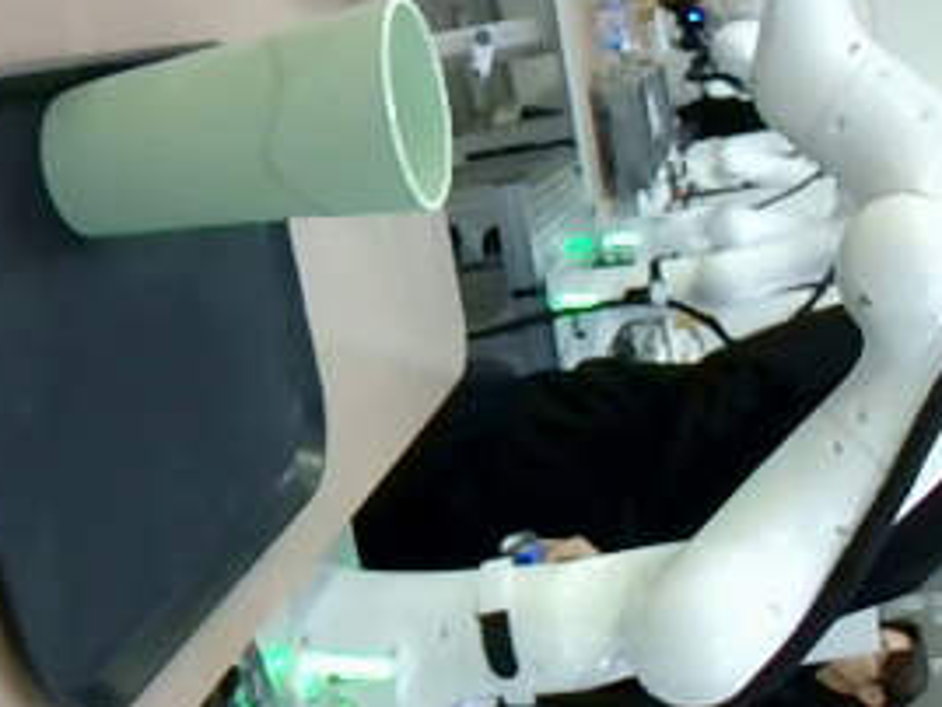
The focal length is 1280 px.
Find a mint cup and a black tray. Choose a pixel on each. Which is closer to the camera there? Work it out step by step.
Mint cup: at (323, 117), depth: about 47.2 cm
Black tray: at (127, 383), depth: about 57.4 cm
Depths: 47.2 < 57.4
Answer: mint cup
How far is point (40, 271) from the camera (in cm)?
51.1
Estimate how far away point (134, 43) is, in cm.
61.6
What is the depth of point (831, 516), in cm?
94.1
